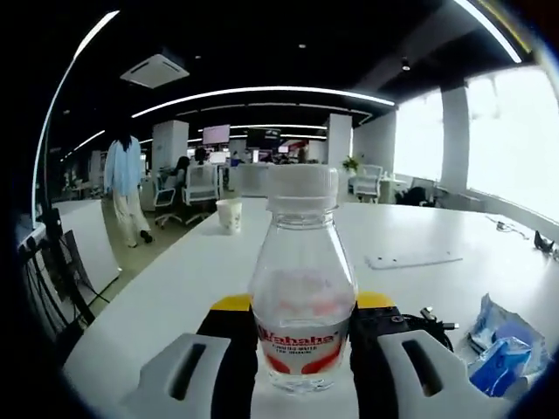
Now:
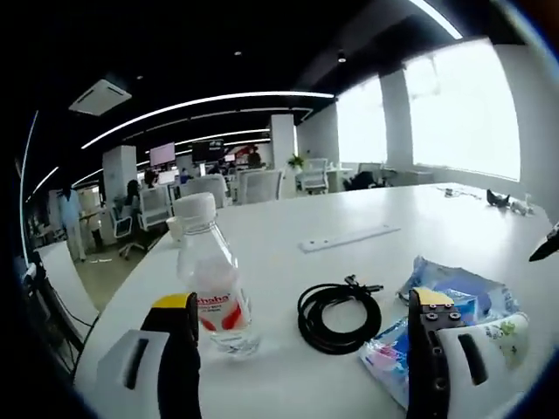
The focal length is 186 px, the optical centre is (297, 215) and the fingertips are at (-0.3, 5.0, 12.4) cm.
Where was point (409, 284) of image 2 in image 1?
[477, 326]
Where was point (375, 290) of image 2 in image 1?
[449, 328]
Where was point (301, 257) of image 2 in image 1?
[370, 274]
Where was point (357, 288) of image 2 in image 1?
[433, 324]
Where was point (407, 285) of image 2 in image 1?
[476, 326]
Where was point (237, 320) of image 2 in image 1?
[327, 364]
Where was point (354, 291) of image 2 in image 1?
[428, 327]
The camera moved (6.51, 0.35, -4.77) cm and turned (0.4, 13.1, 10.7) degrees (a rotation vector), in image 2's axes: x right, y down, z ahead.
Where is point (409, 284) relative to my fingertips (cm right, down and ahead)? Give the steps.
In image 1: (477, 326)
Lens distortion: too large to triangulate
Estimated depth ~ 22.3 cm
Right of the camera ~ 16.4 cm
Down from the camera ~ 10.2 cm
Offset = (right, down, depth) - fingertips = (16.4, 10.2, 22.3) - (-0.3, 5.0, 12.4) = (16.7, 5.2, 9.9) cm
Between the fingers? no
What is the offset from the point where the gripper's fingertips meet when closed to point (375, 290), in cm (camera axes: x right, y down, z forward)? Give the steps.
In image 1: (449, 328)
Lens distortion: too large to triangulate
Estimated depth ~ 22.9 cm
Right of the camera ~ 10.9 cm
Down from the camera ~ 10.5 cm
Offset = (right, down, depth) - fingertips = (10.9, 10.5, 22.9) - (-0.3, 5.0, 12.4) = (11.2, 5.5, 10.5) cm
Between the fingers? no
